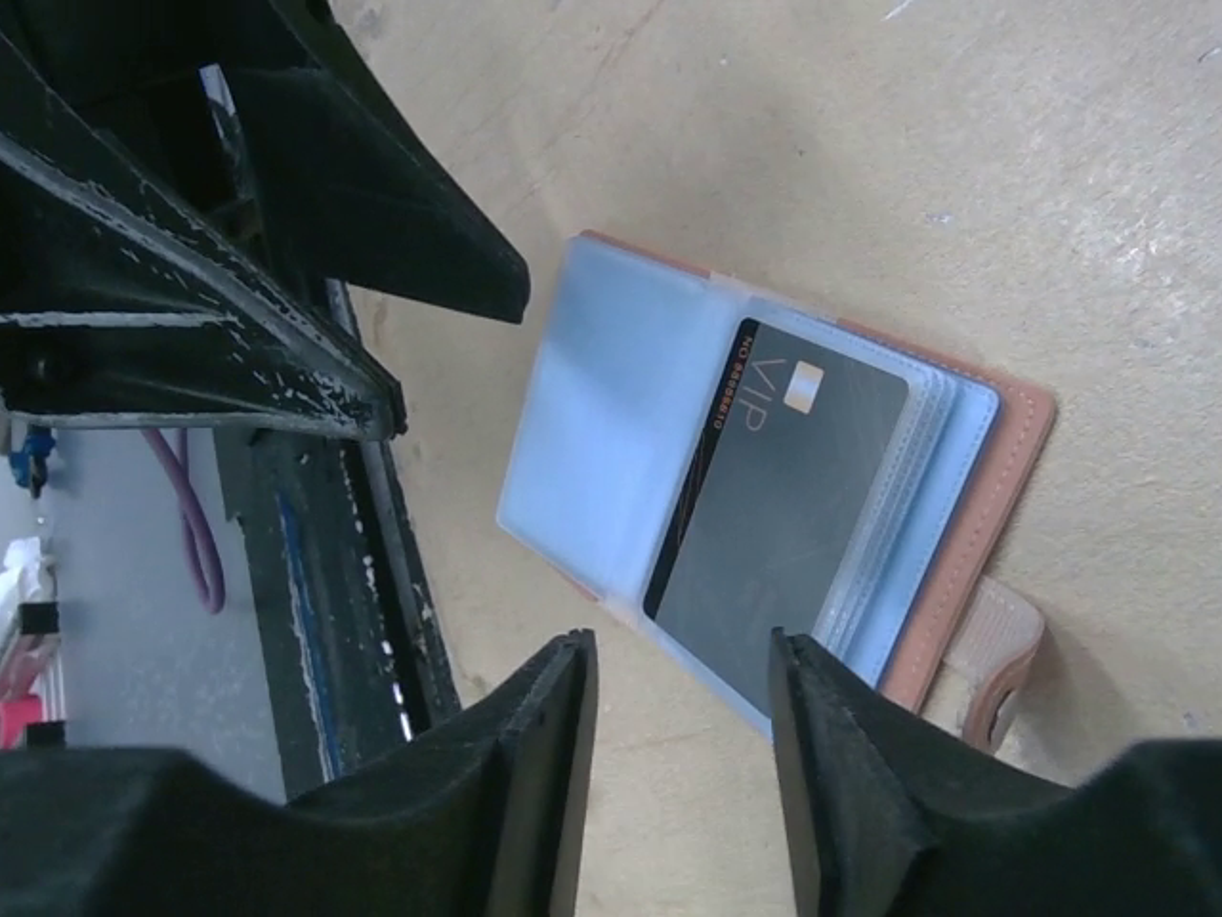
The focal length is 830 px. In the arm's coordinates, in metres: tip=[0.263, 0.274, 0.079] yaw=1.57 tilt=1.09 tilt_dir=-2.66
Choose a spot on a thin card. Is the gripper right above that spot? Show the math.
Thin card: pixel (806, 411)
Going straight down, the gripper lands at: (870, 655)
Offset right in the picture ~ -0.005 m
Offset up in the picture ~ 0.057 m
Picture right, in the arm's axes = (cos(yaw), sin(yaw)) = (cos(1.57), sin(1.57)) = (0.001, 1.000)
Picture up, in the arm's axes = (-sin(yaw), cos(yaw)) = (-1.000, 0.001)
Move = offset right * picture right + offset up * picture up = -0.005 * (0.001, 1.000) + 0.057 * (-1.000, 0.001) = (-0.057, -0.005) m
Target = tip + move = (0.263, 0.274) + (-0.057, -0.005) = (0.206, 0.269) m
Length of the move = sqrt((-0.057)**2 + (-0.005)**2) = 0.057 m
Lined up (within 0.02 m)? 0.057 >= 0.02, so no
